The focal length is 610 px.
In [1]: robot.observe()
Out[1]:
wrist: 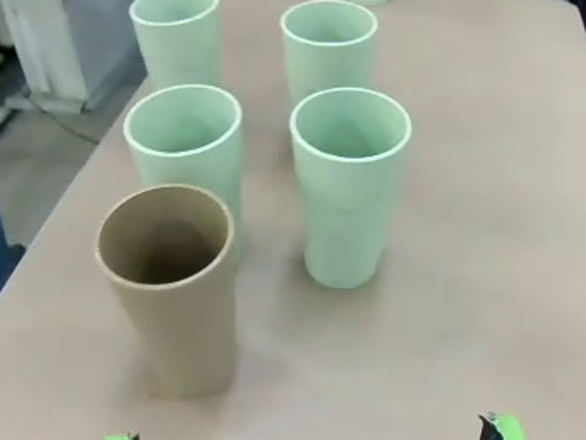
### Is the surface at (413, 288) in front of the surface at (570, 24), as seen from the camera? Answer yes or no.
Yes

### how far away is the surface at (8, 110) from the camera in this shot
Around 231.7 cm

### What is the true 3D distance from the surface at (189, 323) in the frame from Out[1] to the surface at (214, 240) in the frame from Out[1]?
Around 6.5 cm

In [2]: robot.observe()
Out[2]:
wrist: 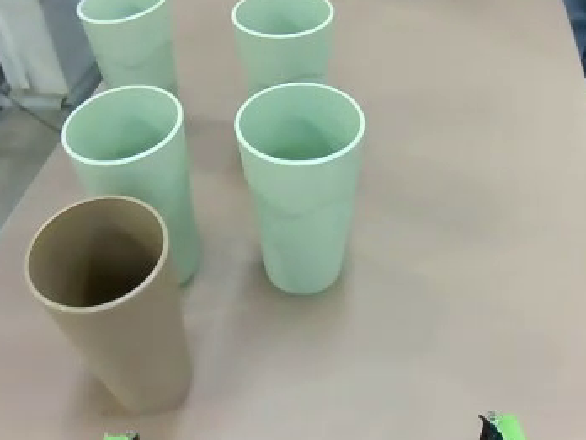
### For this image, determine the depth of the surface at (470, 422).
Around 43.1 cm

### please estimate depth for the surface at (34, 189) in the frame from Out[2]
Around 61.1 cm

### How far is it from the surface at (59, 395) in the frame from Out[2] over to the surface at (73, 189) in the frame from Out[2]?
Around 23.8 cm

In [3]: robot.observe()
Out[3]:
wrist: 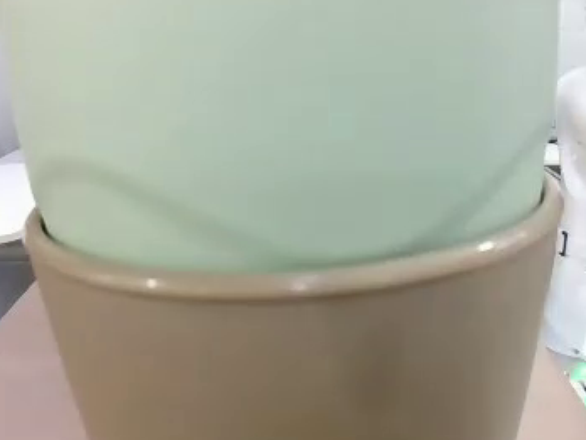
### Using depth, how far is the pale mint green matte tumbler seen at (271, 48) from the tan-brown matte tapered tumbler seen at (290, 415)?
Around 3.8 cm

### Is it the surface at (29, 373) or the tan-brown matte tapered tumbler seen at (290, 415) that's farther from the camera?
The surface at (29, 373)

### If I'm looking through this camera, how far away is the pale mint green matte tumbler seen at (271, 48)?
Around 5.2 cm

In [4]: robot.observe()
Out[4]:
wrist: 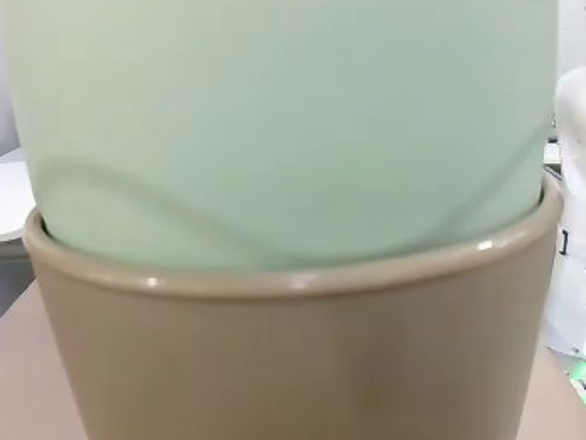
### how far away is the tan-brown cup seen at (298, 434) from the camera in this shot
Around 6.7 cm

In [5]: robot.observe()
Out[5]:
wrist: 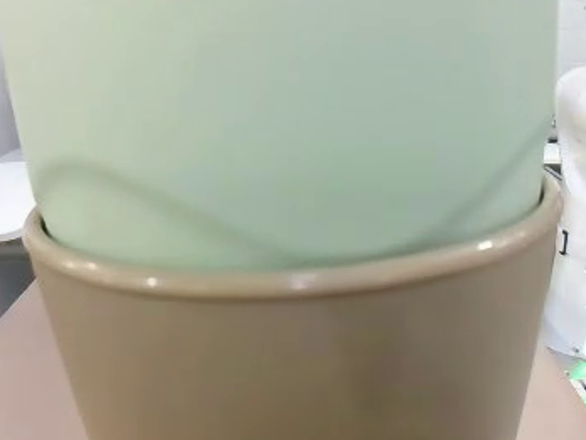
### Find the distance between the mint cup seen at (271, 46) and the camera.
Around 5.3 cm

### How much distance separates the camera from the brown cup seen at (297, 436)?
Around 6.6 cm

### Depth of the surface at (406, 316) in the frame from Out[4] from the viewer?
Around 6.3 cm

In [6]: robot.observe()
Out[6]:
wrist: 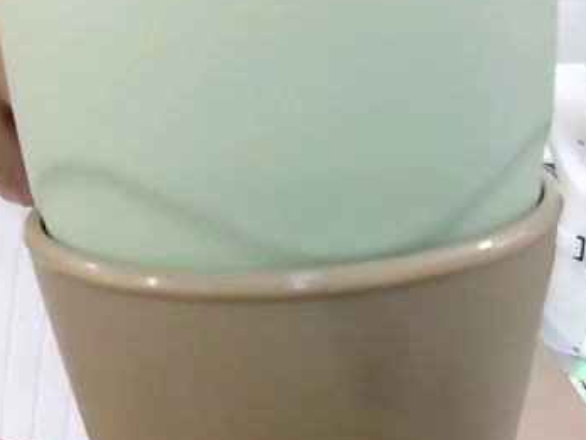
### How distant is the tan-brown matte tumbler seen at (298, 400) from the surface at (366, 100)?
Around 3.4 cm

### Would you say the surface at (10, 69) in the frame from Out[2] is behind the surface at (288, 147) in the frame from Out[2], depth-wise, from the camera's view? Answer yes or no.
Yes

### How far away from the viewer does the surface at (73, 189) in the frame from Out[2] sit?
Around 60.8 cm

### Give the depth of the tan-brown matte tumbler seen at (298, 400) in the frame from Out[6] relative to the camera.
Around 6.9 cm

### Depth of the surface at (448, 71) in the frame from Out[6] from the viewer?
Around 6.3 cm

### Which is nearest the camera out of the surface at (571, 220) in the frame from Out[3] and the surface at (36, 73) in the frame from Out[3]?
The surface at (36, 73) in the frame from Out[3]

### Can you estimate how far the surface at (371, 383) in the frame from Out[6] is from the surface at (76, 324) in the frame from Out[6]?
Around 3.8 cm

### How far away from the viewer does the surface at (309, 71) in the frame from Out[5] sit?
Around 5.4 cm

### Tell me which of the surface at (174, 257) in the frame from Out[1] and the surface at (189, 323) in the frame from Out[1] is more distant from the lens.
The surface at (174, 257) in the frame from Out[1]

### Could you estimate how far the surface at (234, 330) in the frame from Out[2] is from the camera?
Around 48.9 cm

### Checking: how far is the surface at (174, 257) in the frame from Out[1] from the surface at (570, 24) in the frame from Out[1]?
Around 79.3 cm

